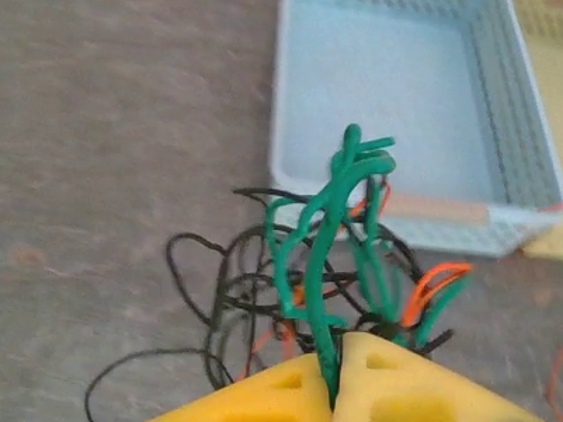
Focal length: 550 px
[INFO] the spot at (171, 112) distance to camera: 0.457 m
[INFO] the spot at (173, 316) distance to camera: 0.376 m
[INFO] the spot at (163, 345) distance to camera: 0.366 m
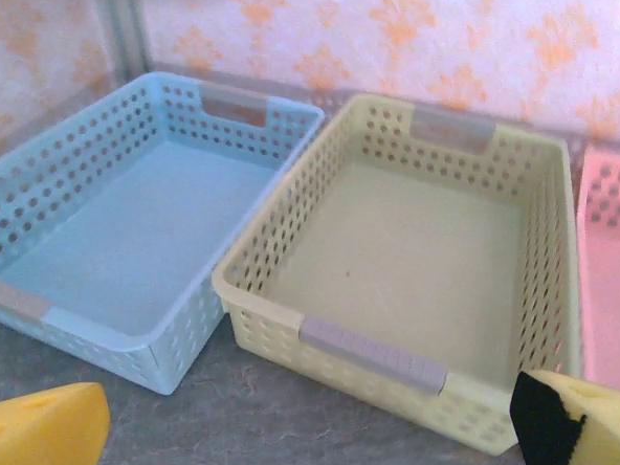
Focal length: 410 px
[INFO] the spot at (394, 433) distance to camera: 0.266 m
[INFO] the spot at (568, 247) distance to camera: 0.284 m
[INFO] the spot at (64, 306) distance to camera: 0.319 m
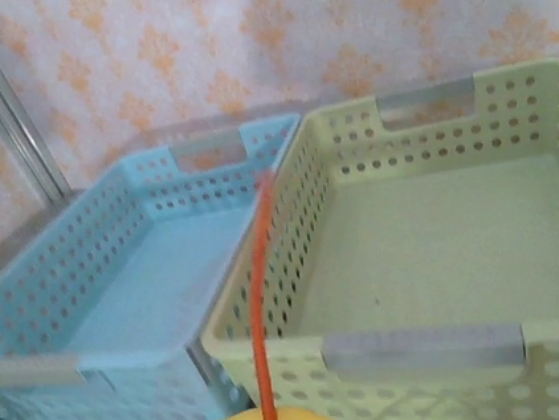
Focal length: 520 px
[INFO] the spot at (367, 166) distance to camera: 0.479 m
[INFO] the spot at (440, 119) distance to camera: 0.446 m
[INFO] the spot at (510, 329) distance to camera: 0.195 m
